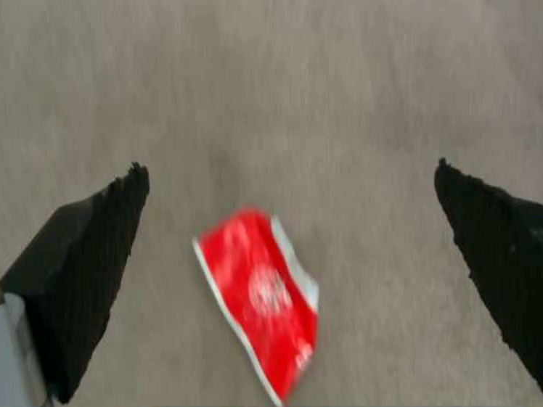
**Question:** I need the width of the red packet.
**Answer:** 98 mm

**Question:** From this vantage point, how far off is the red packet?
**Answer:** 387 mm

